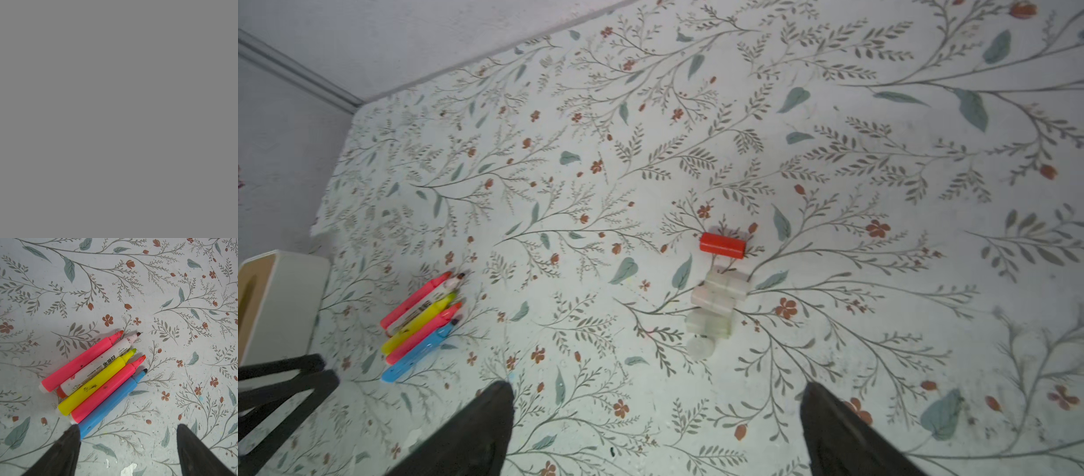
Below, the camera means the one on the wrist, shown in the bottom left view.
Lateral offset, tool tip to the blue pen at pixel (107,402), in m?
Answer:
Left 0.027 m.
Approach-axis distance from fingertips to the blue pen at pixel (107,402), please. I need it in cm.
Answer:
Approx. 6.5 cm.
